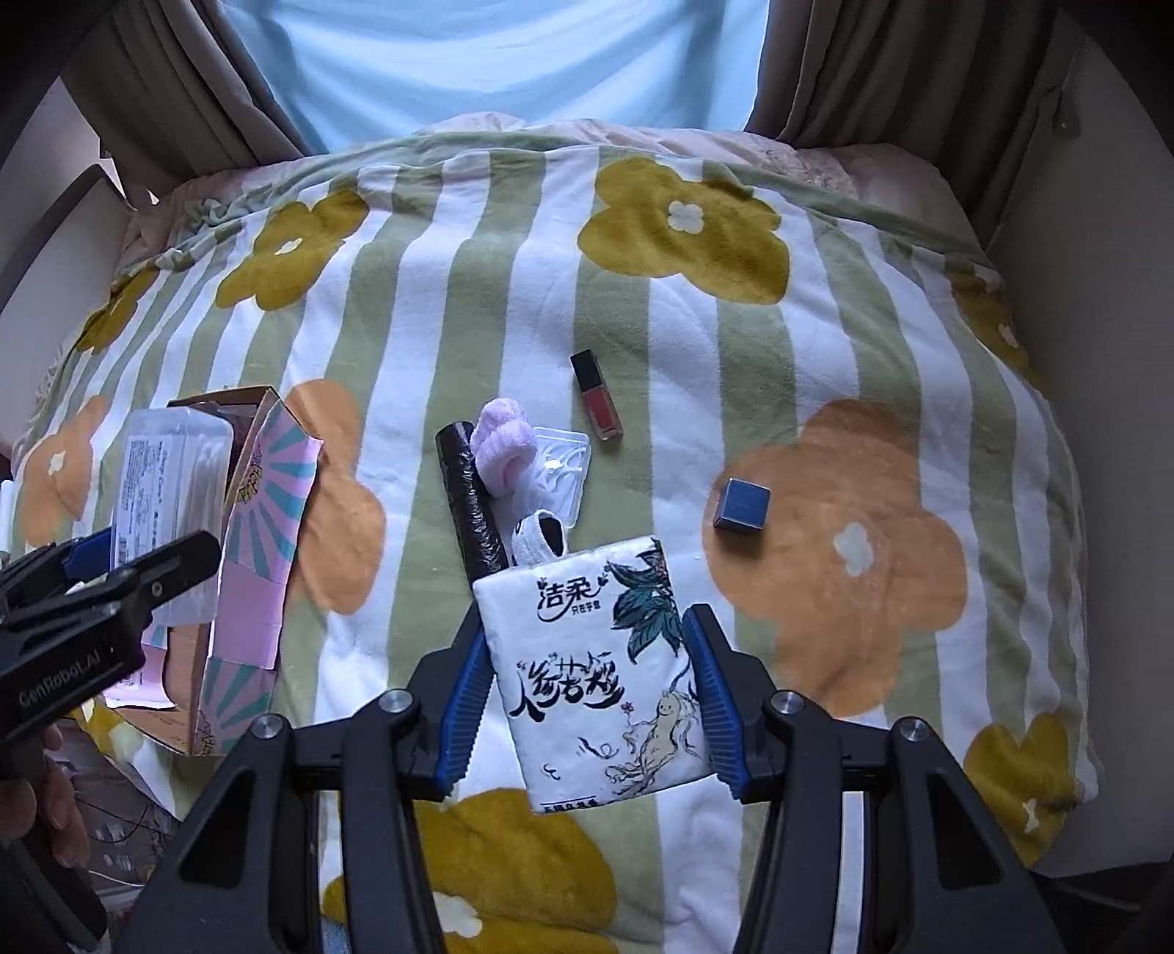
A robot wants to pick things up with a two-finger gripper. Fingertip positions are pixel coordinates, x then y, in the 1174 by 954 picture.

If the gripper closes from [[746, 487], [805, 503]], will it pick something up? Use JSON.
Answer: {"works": false, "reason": "finger_hits_object"}

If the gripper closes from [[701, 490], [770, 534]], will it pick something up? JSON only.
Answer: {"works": true}

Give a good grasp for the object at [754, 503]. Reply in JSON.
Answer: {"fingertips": [[706, 500], [768, 520]]}

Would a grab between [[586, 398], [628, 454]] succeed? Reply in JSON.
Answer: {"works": false, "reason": "finger_hits_object"}

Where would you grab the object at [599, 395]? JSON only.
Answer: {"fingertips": [[572, 403], [619, 390]]}

